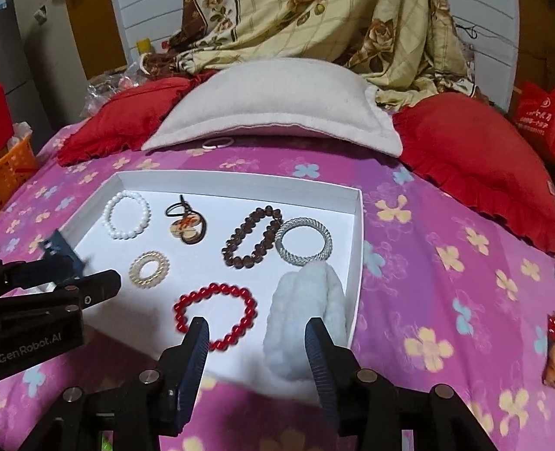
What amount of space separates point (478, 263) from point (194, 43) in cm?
109.0

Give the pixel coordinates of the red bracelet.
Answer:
(218,314)

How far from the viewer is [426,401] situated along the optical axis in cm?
6.3

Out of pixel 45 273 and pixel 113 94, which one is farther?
pixel 113 94

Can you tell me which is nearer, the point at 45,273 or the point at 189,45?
the point at 45,273

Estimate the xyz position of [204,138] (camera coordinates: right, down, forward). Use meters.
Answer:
(-0.126, -0.159, 0.448)

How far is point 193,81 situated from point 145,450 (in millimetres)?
577

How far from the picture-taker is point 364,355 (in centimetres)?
17.8

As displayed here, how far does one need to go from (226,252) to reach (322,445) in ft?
0.613

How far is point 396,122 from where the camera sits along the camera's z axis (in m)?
0.443

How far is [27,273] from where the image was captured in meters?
0.126

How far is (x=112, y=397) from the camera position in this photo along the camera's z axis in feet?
0.197

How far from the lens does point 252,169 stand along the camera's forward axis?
1.227 ft

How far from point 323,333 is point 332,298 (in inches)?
2.95

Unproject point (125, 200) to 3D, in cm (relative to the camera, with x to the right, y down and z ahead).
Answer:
(-21.7, -4.1, 34.2)

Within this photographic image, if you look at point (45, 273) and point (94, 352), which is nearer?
point (45, 273)

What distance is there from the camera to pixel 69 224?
0.271 metres

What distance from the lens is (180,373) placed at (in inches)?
2.85
